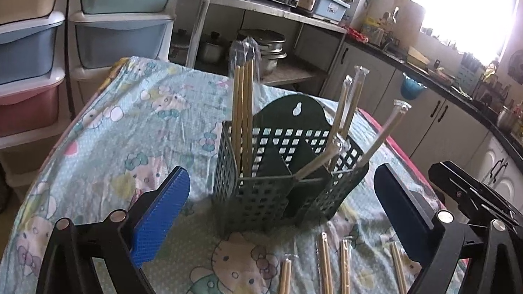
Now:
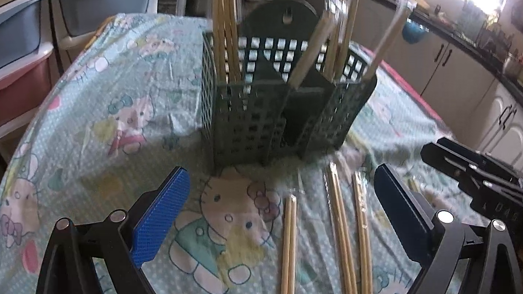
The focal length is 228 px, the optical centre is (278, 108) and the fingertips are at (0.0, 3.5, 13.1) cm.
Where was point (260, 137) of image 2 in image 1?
[265, 212]
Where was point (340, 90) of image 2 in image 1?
[336, 177]
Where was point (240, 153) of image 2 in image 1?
[247, 223]
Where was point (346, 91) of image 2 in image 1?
[341, 177]
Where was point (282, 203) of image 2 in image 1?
[280, 265]
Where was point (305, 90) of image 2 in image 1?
[307, 180]
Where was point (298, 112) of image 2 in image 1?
[298, 192]
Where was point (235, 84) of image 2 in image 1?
[252, 179]
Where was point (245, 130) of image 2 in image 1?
[254, 208]
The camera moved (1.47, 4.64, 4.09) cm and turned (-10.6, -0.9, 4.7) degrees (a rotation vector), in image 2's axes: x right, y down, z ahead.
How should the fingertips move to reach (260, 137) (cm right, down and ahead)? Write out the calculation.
Same point in image 1: (265, 212)
Lens distortion: too large to triangulate
Estimated depth ~ 22.1 cm
Right of the camera = (x - centre x) * depth / focal length = (260 - 278) * 22.1 / 228 = -1.7 cm
Down from the camera = (y - centre y) * depth / focal length = (137 - 108) * 22.1 / 228 = 2.8 cm
From the fingertips = (right, down, depth) - fingertips = (-1.7, 2.8, 22.1) - (0.0, 3.5, 13.1) = (-1.7, -0.7, 9.0) cm
Would closing now pinch that exact spot? no
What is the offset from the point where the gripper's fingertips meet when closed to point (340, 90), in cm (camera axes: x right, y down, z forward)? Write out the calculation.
Same point in image 1: (336, 177)
Lens distortion: too large to triangulate
Estimated depth ~ 22.5 cm
Right of the camera ~ 6.3 cm
Down from the camera ~ -1.8 cm
From the fingertips = (right, down, depth) - fingertips = (6.3, -1.8, 22.5) - (0.0, 3.5, 13.1) = (6.3, -5.3, 9.4) cm
Would closing now pinch that exact spot? no
